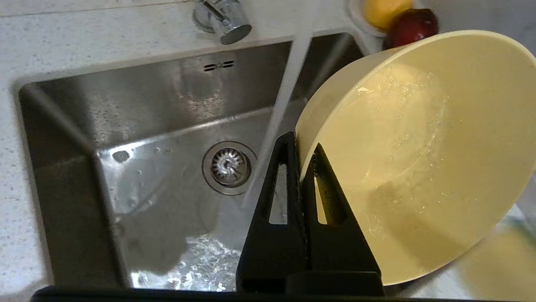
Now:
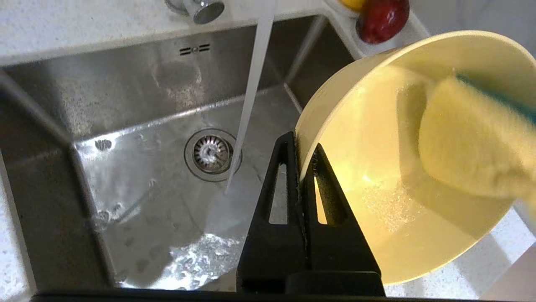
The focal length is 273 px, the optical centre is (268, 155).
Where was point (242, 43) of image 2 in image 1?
[266, 60]
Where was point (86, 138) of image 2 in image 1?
[108, 147]
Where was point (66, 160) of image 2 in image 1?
[89, 166]
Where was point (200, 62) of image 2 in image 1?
[223, 77]
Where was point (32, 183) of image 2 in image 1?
[58, 194]
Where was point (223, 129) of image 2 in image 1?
[242, 142]
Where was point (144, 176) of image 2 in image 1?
[162, 186]
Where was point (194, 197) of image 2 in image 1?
[209, 209]
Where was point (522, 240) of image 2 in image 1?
out of view
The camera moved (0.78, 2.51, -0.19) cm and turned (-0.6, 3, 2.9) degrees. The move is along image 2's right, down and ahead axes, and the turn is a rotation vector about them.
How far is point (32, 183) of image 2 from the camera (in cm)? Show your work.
In image 1: (58, 194)
Lens distortion: small
Corrected for the turn = (58, 194) rotated by (0.6, -3, -2.9) degrees = (37, 204)
Disparity in y = 204 - 183 = 21 px
Pixels from centre = 204 - 155 = 49 px
Depth = (focal length × move down - pixels from centre × move ahead) / disparity = (273 × 2.51 - 49 × (-0.19)) / 21 = (685.23 - (-9.31)) / 21 = 694.54 / 21 = 33.1 cm
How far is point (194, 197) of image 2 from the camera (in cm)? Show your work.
In image 1: (209, 209)
Lens distortion: small
Corrected for the turn = (209, 209) rotated by (0.6, -3, -2.9) degrees = (197, 210)
Disparity in y = 210 - 197 = 13 px
Pixels from centre = 210 - 155 = 55 px
Depth = (focal length × move down - pixels from centre × move ahead) / disparity = (273 × 2.51 - 55 × (-0.19)) / 13 = (685.23 - (-10.45)) / 13 = 695.68 / 13 = 53.5 cm
